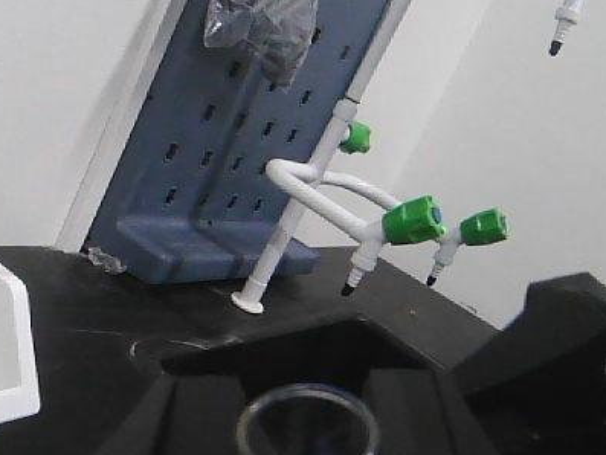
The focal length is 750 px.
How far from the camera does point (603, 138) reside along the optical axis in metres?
1.311

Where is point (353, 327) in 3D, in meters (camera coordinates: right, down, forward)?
(0.071, 0.142, 1.064)

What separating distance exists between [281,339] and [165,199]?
0.214 metres

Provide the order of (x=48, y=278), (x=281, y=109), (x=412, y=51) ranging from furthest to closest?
(x=412, y=51) > (x=281, y=109) > (x=48, y=278)

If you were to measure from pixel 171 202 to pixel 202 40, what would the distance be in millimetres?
202

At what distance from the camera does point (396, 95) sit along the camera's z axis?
130.7cm

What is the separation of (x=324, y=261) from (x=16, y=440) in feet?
2.710

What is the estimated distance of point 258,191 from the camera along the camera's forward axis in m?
1.045

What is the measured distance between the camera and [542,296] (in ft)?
0.831

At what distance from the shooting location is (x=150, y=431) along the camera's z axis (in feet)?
0.333

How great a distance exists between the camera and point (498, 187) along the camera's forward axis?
1400 mm

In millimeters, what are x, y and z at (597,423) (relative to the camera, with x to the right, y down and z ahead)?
(94, 63, 242)

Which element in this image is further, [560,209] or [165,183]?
[560,209]

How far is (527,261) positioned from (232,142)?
690 millimetres

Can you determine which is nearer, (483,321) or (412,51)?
(412,51)

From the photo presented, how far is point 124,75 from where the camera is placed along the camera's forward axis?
2.522 ft

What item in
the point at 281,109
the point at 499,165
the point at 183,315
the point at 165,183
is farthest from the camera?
the point at 499,165

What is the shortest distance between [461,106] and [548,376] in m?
1.240

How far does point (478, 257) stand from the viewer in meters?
1.423

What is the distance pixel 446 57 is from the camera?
4.552ft

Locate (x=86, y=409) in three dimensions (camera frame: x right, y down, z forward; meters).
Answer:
(-0.161, 0.136, 0.561)

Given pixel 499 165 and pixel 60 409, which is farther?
pixel 499 165

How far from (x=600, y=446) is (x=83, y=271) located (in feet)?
2.067
